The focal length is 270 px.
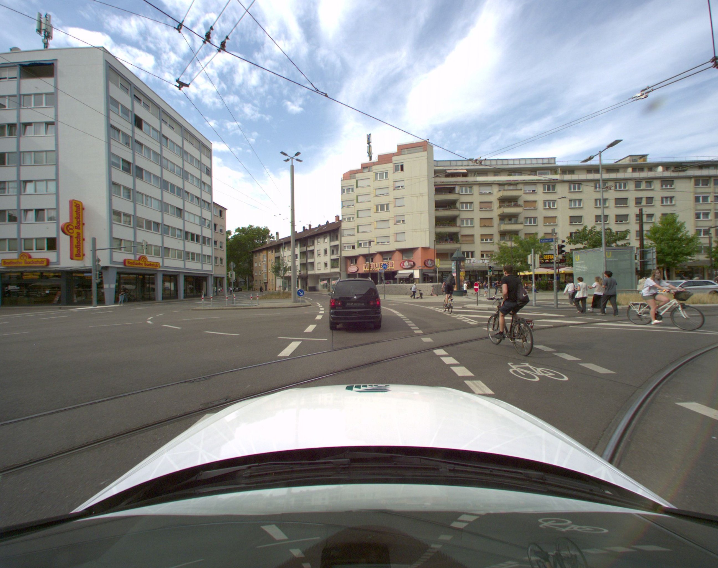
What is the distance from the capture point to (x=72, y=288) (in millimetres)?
27207

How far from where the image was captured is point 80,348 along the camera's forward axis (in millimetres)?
6657

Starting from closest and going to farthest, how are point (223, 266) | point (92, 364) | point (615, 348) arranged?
1. point (92, 364)
2. point (615, 348)
3. point (223, 266)

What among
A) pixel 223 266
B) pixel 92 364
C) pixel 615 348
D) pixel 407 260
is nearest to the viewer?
pixel 92 364

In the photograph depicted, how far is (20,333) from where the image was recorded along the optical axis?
9.07 m

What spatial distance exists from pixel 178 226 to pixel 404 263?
32.8 m

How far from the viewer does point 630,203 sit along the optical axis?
45.0 meters

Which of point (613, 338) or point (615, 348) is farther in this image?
point (613, 338)

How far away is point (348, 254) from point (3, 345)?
4640 centimetres

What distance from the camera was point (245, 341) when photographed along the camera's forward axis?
737cm

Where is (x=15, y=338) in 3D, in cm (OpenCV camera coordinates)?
(-1010, 161, 779)

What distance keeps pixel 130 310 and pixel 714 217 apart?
80230 millimetres

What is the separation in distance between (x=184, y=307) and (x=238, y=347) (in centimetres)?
1955

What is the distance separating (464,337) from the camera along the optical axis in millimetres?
7389

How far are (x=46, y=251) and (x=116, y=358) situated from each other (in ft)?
109

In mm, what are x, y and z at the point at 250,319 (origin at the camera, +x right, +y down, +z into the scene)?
(-4896, 1594, 11626)

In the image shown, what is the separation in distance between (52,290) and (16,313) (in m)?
16.3

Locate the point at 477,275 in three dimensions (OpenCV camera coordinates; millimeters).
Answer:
(20499, -1208, 48474)

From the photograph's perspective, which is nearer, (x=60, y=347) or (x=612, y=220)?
(x=60, y=347)

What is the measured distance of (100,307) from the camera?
23484 millimetres

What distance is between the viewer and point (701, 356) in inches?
206

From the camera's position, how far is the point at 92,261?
26228mm

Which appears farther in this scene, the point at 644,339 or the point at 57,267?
the point at 57,267
